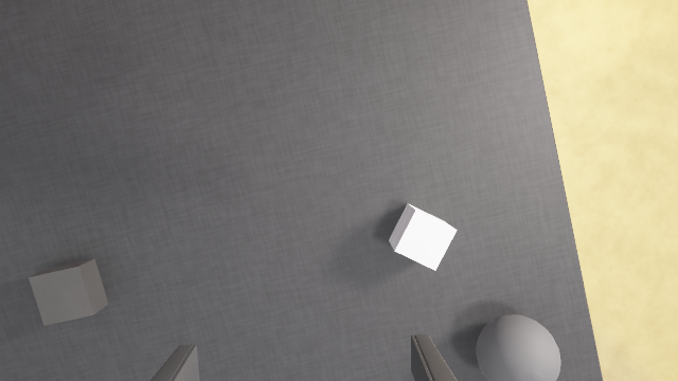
The real-world distance between the spot at pixel (331,15) and the spot at pixel (73,125) is approximately 0.243 m.
From the look of it, the block located at (69,292) is 0.357 m from the camera.
The ball located at (517,350) is at a depth of 0.332 m.
The distance separating the block located at (69,292) and the ball located at (517,350) is roughly 0.374 m.
